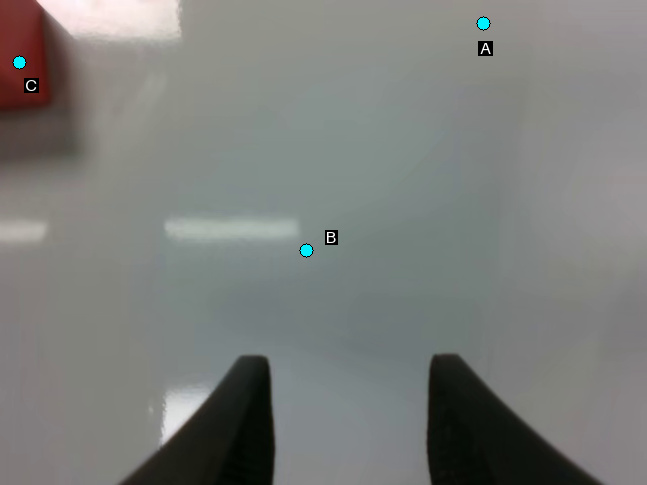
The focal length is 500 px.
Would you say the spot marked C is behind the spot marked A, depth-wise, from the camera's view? No.
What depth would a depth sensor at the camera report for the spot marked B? ~31.6 cm.
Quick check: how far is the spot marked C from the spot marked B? ~18.8 cm.
